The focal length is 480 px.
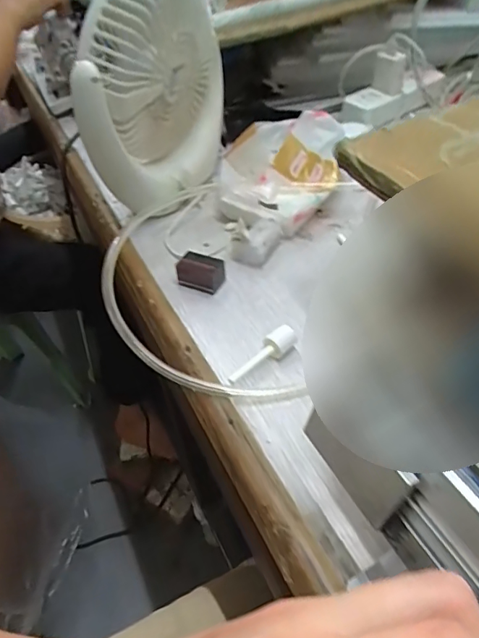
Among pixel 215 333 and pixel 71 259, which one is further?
pixel 71 259

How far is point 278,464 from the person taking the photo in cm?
31.1

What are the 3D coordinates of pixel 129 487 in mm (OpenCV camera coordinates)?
(-243, 375, 1063)

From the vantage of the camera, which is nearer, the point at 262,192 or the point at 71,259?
the point at 262,192

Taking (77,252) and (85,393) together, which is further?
(85,393)

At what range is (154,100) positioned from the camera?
44.8cm

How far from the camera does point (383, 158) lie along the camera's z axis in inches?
11.64

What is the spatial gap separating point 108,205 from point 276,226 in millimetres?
201

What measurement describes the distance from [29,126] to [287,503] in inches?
38.53

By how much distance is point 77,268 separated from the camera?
84.4cm

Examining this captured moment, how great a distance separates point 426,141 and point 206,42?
284mm

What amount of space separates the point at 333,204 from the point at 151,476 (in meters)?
0.782

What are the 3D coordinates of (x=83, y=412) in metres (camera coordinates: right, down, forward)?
(-0.403, 0.242, 1.237)

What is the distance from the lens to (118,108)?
42.2 centimetres

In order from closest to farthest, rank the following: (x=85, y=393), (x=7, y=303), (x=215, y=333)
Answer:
(x=215, y=333) < (x=7, y=303) < (x=85, y=393)

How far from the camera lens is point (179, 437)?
1.000 meters

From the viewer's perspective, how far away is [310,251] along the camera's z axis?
46.1 cm

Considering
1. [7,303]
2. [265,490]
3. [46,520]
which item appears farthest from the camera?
[7,303]

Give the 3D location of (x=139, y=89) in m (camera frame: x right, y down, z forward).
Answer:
(-0.089, -0.205, 0.428)

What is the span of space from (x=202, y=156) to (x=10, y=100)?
3.210 ft

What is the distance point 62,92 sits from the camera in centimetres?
71.3

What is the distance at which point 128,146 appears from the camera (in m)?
0.470

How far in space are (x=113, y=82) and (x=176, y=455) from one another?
77.2 cm
